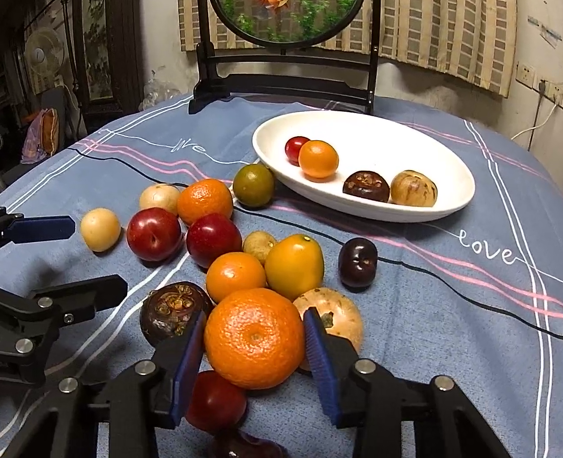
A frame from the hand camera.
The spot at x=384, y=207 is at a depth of 7 inches.
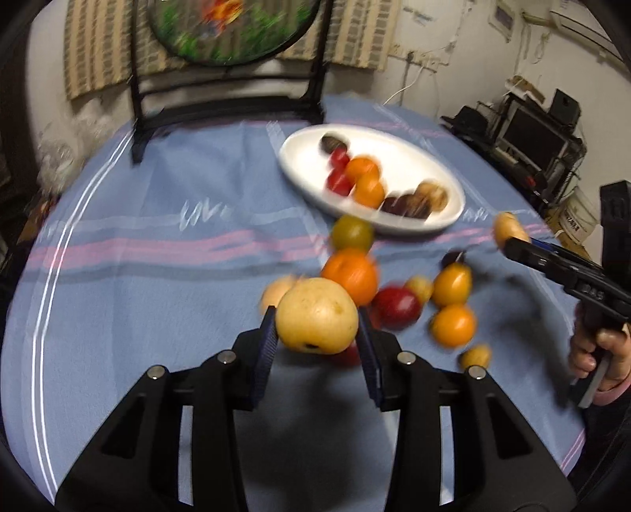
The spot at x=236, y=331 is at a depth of 6 inches.
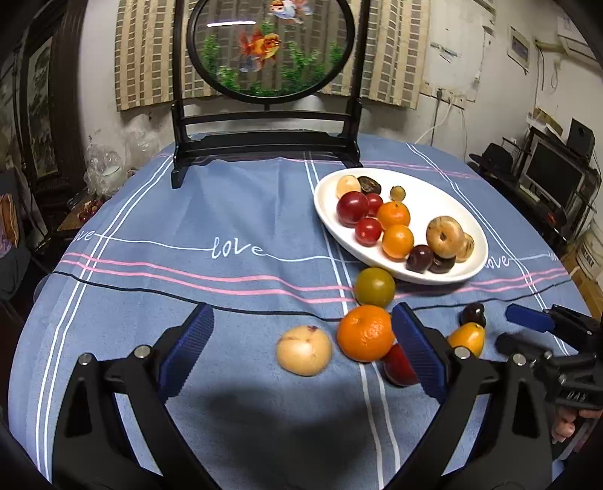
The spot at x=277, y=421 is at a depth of 5 inches.
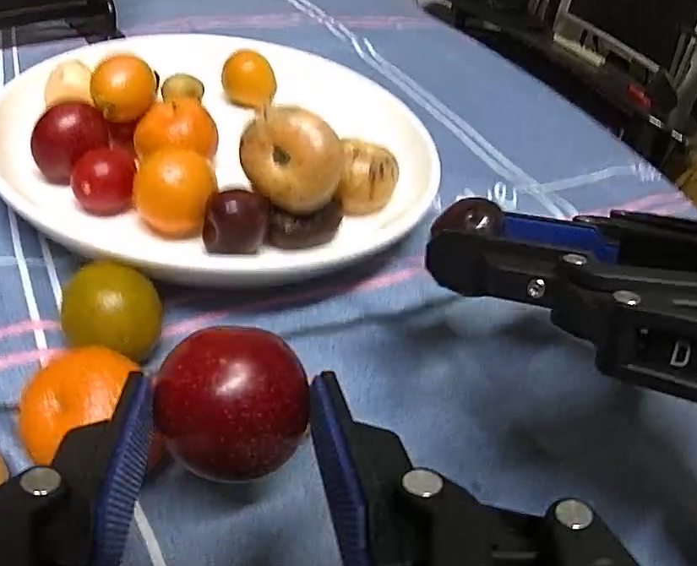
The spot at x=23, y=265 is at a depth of 8 inches.
